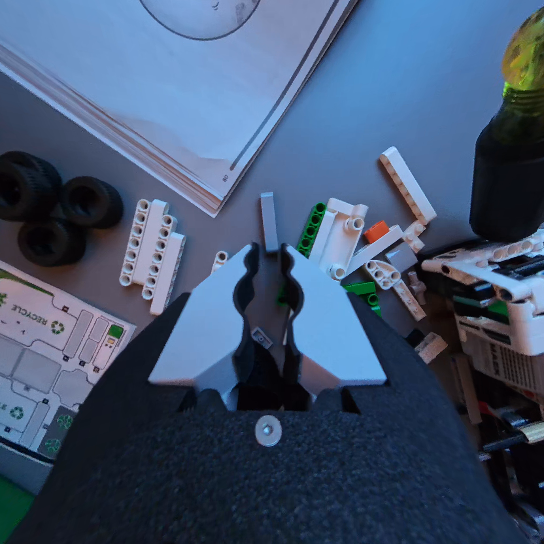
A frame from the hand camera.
From the camera, how far is the instruction booklet near column 176, row 88? Measure in cm. A rough figure will do. Say it as you would aloud. Answer: fourteen centimetres
How far from the flat grey tile near column 268, row 218 is point column 427, row 61? Measure in cm. A rough figure will do. Say it as you would aloud. Answer: fourteen centimetres
So how far is point column 90, row 195 from the instruction booklet near column 176, row 88? Measure in cm. A rough figure will do. Say it as you would aloud. Answer: eight centimetres
